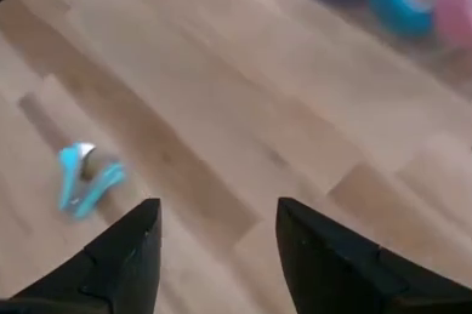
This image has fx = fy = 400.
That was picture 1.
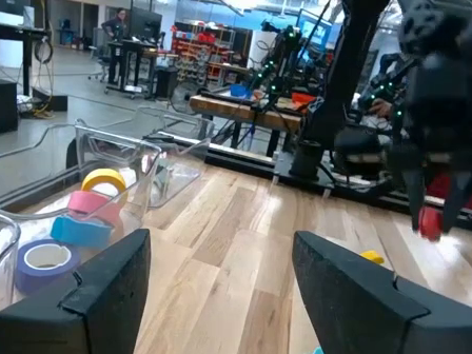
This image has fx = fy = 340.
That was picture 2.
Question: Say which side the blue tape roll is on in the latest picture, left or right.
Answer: left

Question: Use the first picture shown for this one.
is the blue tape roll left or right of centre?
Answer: right

